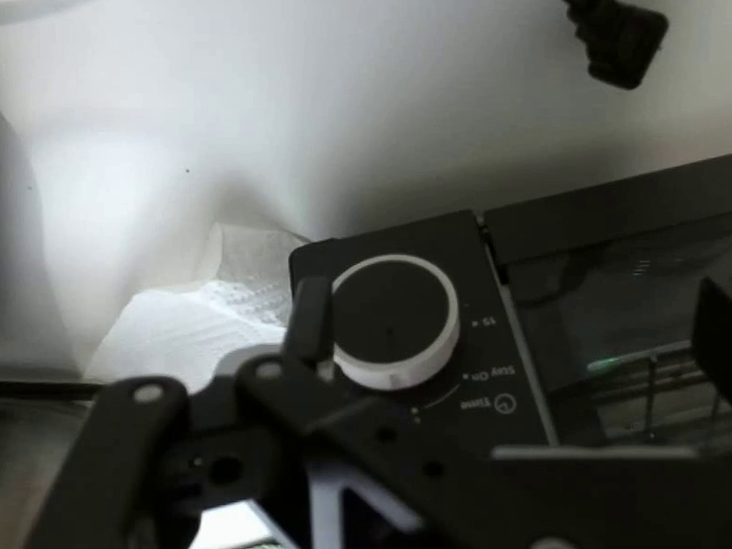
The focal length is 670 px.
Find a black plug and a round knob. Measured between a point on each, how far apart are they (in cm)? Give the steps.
Black plug: pixel (620, 28), depth ≈ 20.1 cm
Round knob: pixel (395, 299), depth ≈ 20.0 cm
Gap across the image ≈ 10.5 cm
Depth gap = 20.1 - 20.0 = 0.1 cm
Distance = √(gap across the image² + depth gap²) = √(10.5² + 0.1²) = 10.5 cm
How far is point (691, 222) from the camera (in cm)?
22.2
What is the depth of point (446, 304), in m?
0.196
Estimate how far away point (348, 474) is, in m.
0.090
